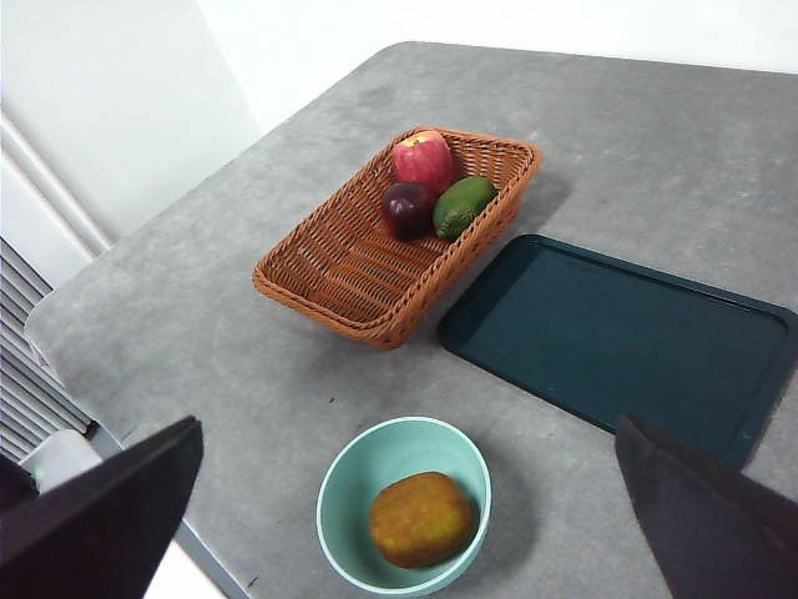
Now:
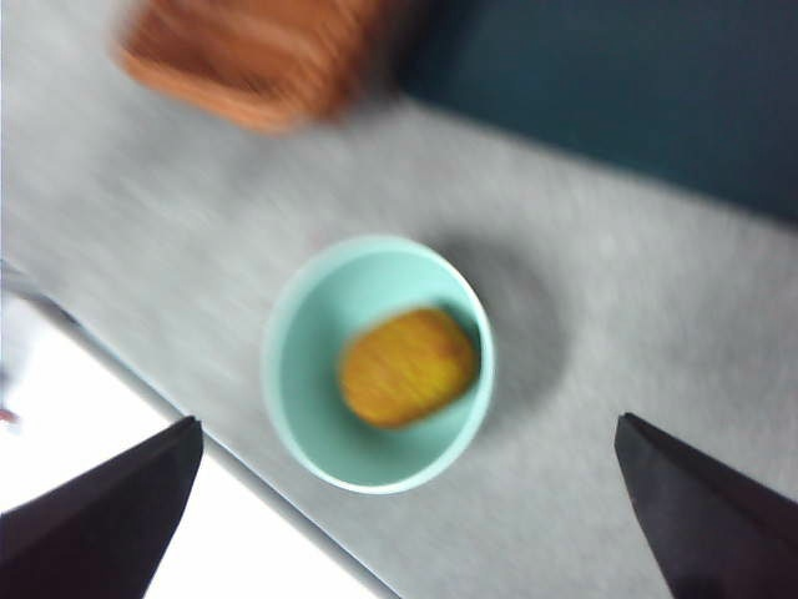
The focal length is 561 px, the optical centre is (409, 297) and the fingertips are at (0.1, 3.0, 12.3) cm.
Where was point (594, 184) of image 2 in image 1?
[563, 419]
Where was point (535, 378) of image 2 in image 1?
[512, 550]
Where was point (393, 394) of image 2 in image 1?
[411, 528]
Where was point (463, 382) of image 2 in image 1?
[463, 533]
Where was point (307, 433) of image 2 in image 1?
[337, 551]
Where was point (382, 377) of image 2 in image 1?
[405, 514]
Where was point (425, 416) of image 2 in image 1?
[429, 558]
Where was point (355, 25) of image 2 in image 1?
[431, 294]
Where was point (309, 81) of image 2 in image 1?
[395, 319]
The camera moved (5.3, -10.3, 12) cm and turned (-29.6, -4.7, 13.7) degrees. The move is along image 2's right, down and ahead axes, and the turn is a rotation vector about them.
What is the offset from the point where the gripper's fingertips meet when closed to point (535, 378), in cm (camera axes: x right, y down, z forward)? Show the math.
Match in image 1: (512, 550)
Lens distortion: small
With the camera's turn undone = (512, 550) rotated by (29.6, 4.7, -13.7) degrees = (572, 214)
Disparity in y = 214 - 378 = -164 px
Pixels from centre = 214 - 297 = -83 px
Depth = (focal length × move down - pixels from centre × move ahead) / disparity = (561 × (-10.3) - (-83) × 12) / (-164) = (-5778.3 - (-996)) / (-164) = -4782.3 / (-164) = 29.2 cm
Right of the camera = (x - centre x) × depth / focal length = (535 - 409) × 29.2 / 561 = 6.6 cm
Down from the camera = (y - centre y) × depth / focal length = (378 - 297) × 29.2 / 561 = 4.2 cm
Offset = (right, down, depth) - fingertips = (6.6, 4.2, 29.2) - (0.1, 3.0, 12.3) = (6.5, 1.2, 16.9) cm
Between the fingers? no
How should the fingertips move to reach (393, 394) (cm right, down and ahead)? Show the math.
Match in image 1: (411, 528)
Lens distortion: small
With the camera's turn undone = (411, 528) rotated by (29.6, 4.7, -13.7) degrees = (474, 217)
Disparity in y = 217 - 394 = -177 px
Pixels from centre = 217 - 297 = -80 px
Depth = (focal length × move down - pixels from centre × move ahead) / disparity = (561 × (-10.3) - (-80) × 12) / (-177) = (-5778.3 - (-960)) / (-177) = -4818.3 / (-177) = 27.2 cm
Right of the camera = (x - centre x) × depth / focal length = (393 - 409) × 27.2 / 561 = -0.8 cm
Down from the camera = (y - centre y) × depth / focal length = (394 - 297) × 27.2 / 561 = 4.7 cm
Offset = (right, down, depth) - fingertips = (-0.8, 4.7, 27.2) - (0.1, 3.0, 12.3) = (-0.9, 1.7, 14.9) cm
Between the fingers? no
